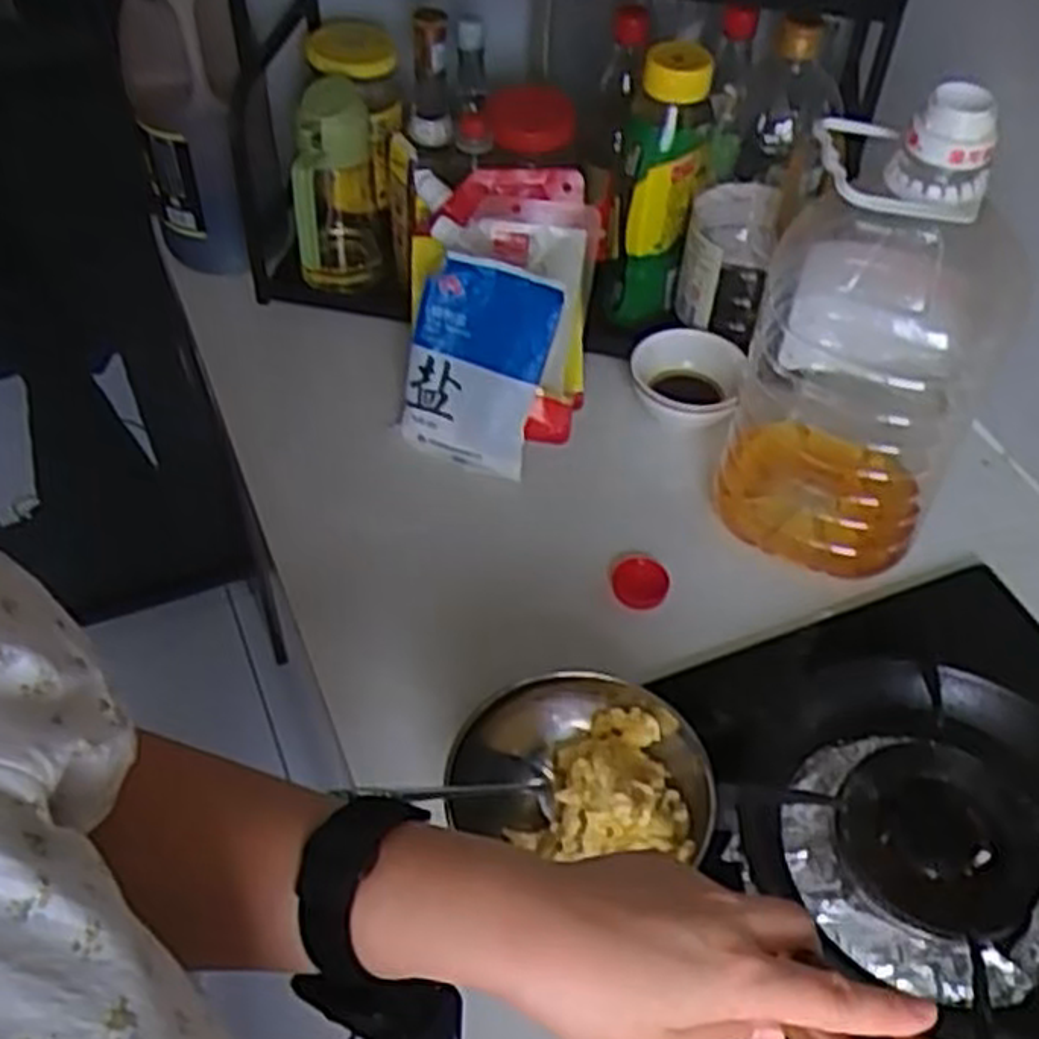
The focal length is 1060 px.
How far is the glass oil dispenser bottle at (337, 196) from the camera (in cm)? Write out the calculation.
Endpoints: (322, 76), (347, 292)
Real size: about 20.5 cm
Apparent size = sqrt((347 - 322)^2 + (292 - 76)^2) = 217 px
Depth = focal length * real size / apparent size = 1060 * 20.5 / 217 = 100.1 cm
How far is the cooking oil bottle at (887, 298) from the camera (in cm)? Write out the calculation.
Endpoints: (966, 80), (805, 569)
Real size: about 35.0 cm
Apparent size = sqrt((966 - 805)^2 + (569 - 80)^2) = 515 px
Depth = focal length * real size / apparent size = 1060 * 35.0 / 515 = 72.0 cm
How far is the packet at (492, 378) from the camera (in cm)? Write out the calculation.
Endpoints: (501, 263), (449, 457)
Real size: about 16.4 cm
Apparent size = sqrt((501 - 449)^2 + (457 - 263)^2) = 201 px
Depth = focal length * real size / apparent size = 1060 * 16.4 / 201 = 86.5 cm
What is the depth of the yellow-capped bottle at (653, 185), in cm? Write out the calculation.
Endpoints: (685, 39), (636, 331)
Real size: about 25.8 cm
Apparent size = sqrt((685 - 636)^2 + (331 - 39)^2) = 296 px
Depth = focal length * real size / apparent size = 1060 * 25.8 / 296 = 92.4 cm
